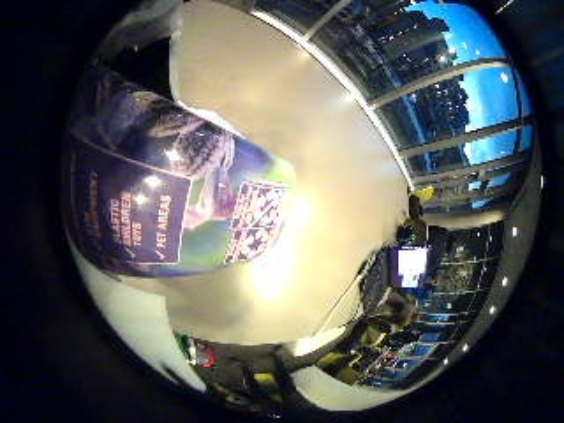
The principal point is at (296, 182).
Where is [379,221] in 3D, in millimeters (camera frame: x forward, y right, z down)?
(535, 366, 200)

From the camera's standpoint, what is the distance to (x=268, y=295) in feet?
0.708

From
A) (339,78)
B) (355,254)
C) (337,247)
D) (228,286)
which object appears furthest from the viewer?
(339,78)

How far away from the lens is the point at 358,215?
1.417 feet

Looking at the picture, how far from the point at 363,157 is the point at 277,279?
51.3 cm

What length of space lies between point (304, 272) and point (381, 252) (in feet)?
1.471

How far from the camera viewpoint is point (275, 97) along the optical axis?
301 millimetres

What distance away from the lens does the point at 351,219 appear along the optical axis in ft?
1.329

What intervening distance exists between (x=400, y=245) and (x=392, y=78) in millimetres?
2040

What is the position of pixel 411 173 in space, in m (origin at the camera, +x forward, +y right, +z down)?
(2.457, 2.547, -0.094)

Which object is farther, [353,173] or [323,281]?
[353,173]

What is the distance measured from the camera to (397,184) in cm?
77.9

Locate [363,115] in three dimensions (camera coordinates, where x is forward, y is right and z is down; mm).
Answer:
(595, 324, -317)

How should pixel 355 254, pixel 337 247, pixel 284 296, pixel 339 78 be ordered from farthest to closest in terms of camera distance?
pixel 339 78 → pixel 355 254 → pixel 337 247 → pixel 284 296

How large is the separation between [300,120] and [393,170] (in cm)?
76.3

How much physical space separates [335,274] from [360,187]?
0.306 m

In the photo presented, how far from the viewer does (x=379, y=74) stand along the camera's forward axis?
1.387m

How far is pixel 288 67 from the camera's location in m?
0.342

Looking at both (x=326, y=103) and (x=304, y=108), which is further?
(x=326, y=103)

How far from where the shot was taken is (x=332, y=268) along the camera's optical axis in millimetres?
328

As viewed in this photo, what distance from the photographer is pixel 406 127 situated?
6.671ft

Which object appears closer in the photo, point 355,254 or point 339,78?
point 355,254

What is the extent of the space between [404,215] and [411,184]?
2.244 metres
